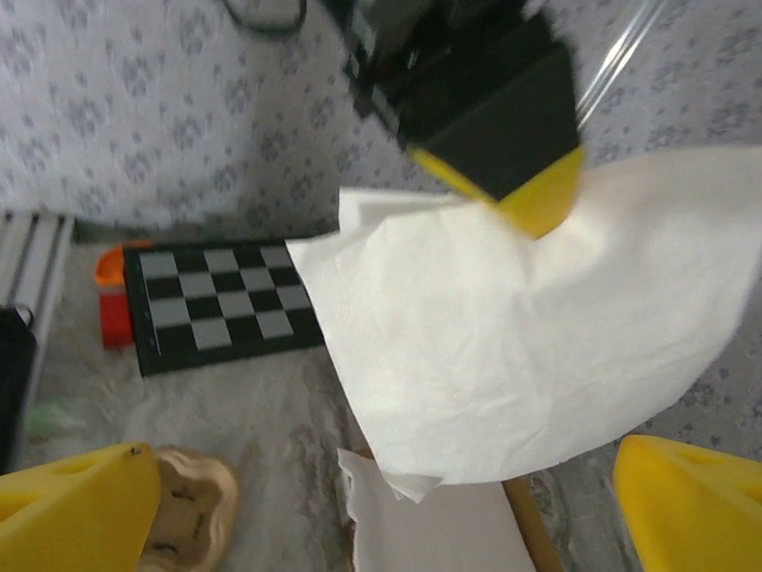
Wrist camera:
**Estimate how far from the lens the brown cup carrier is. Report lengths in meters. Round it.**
Approx. 0.42 m

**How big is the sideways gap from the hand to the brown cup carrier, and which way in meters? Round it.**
Left by 0.17 m

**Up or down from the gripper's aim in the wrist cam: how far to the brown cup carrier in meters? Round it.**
Down by 0.31 m

